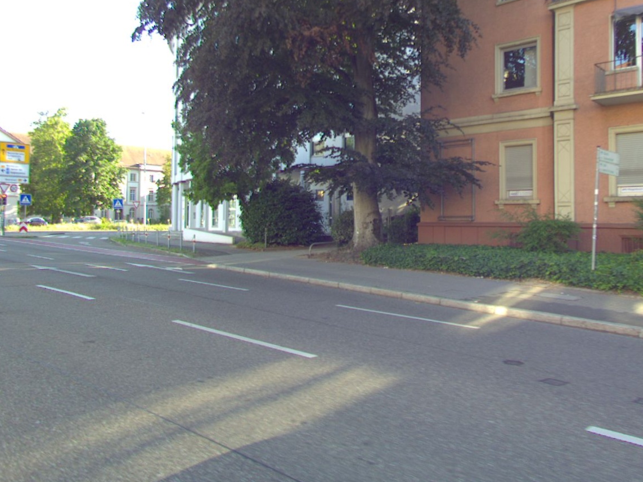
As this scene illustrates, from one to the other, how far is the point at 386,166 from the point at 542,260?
5.89 metres

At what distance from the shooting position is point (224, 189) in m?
26.2

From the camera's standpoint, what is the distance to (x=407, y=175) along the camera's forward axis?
16250 millimetres

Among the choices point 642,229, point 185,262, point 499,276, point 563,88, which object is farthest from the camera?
point 185,262

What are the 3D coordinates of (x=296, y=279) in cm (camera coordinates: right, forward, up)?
(-64, 1501, -98)

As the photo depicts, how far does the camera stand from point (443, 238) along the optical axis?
68.7 ft

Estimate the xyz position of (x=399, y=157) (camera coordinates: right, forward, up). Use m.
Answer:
(2.48, 17.49, 2.57)

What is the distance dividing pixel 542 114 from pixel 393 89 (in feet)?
16.4

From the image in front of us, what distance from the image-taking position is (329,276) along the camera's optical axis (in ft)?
50.5

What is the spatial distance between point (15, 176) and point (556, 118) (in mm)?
41079

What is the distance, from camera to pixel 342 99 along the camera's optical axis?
1792 cm

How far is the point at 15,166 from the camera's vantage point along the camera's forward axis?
44153 mm

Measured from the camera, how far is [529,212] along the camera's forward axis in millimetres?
15964

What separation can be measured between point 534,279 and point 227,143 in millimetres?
11308

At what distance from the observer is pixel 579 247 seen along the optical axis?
1686 cm

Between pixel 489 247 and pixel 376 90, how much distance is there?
22.4ft

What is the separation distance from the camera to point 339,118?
16321 millimetres

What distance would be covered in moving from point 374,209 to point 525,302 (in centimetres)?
912

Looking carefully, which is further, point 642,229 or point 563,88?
point 563,88

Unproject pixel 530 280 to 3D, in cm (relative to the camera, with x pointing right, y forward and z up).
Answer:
(491, 1302, -91)

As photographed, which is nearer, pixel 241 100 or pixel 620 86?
pixel 620 86

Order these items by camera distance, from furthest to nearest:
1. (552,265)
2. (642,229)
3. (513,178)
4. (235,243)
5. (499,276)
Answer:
1. (235,243)
2. (513,178)
3. (642,229)
4. (499,276)
5. (552,265)

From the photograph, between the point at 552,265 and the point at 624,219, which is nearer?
the point at 552,265
